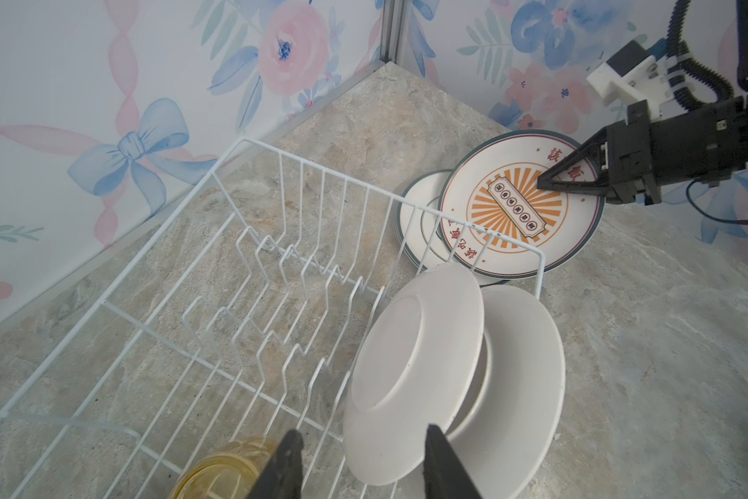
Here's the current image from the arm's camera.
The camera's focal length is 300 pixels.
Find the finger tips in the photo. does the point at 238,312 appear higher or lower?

higher

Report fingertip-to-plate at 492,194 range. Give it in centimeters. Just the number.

37.1

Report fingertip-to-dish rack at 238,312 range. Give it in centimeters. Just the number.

30.1

